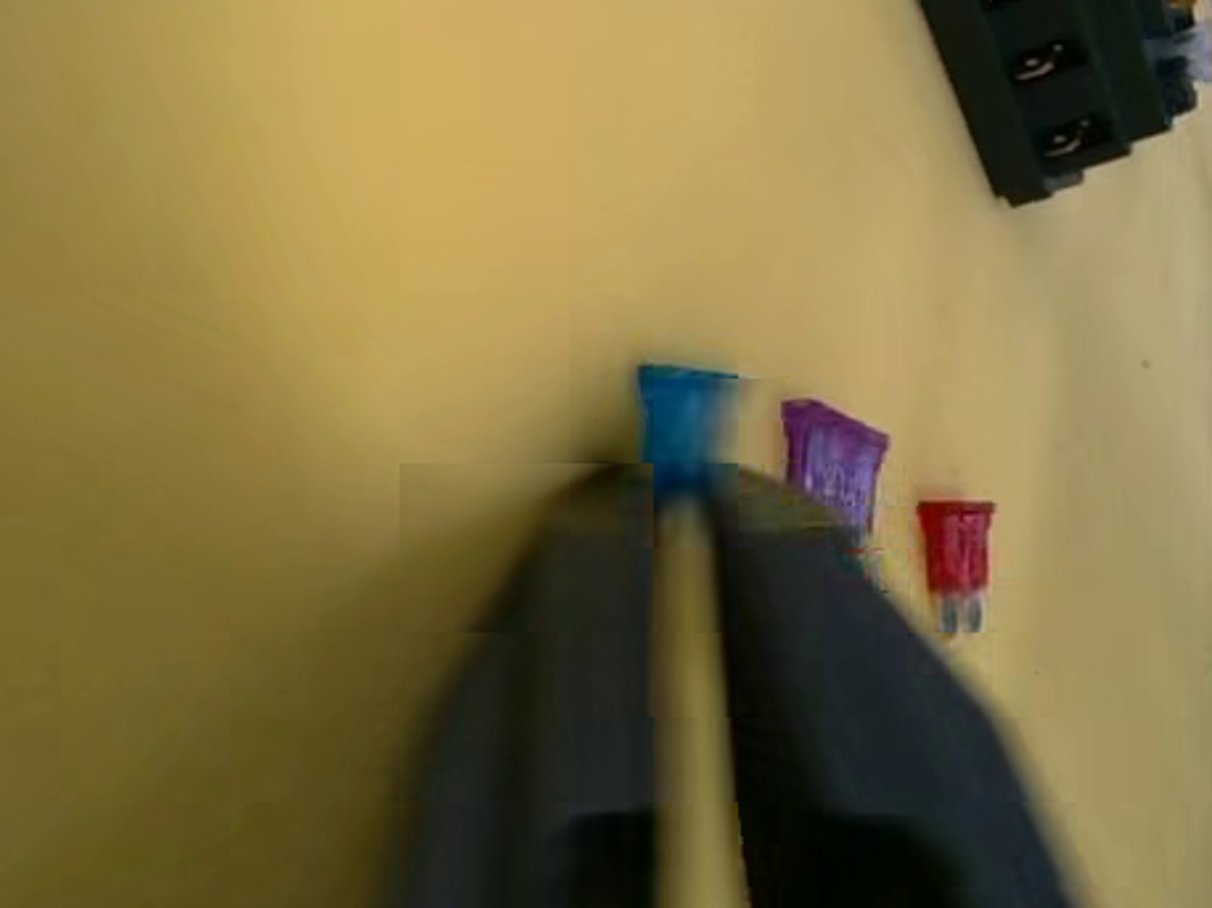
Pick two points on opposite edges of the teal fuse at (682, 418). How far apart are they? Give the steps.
Actual size ≈ 1.2 cm
Edges: (675, 492), (688, 369)
Apparent size = √((688 − 675)² + (492 − 369)²) = 124 px
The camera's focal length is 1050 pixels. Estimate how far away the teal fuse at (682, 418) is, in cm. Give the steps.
Depth = focal length × actual size ÷ apparent size = 1050 × 1.2 ÷ 124 = 10.2 cm
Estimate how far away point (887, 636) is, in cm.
7.0
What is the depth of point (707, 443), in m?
0.097
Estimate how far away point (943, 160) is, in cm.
17.5
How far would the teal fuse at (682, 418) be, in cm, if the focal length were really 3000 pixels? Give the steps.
Depth = focal length × actual size ÷ apparent size = 3000 × 1.2 ÷ 124 = 29.0 cm
